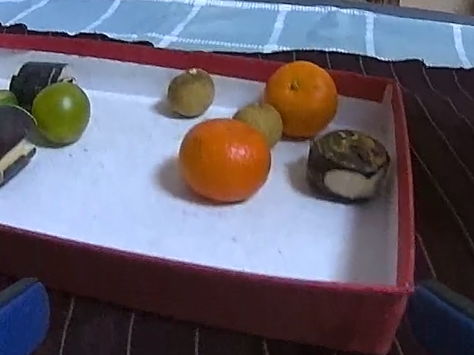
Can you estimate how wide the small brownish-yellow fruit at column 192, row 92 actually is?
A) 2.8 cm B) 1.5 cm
A
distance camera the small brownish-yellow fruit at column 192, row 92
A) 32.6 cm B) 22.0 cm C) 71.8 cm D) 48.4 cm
A
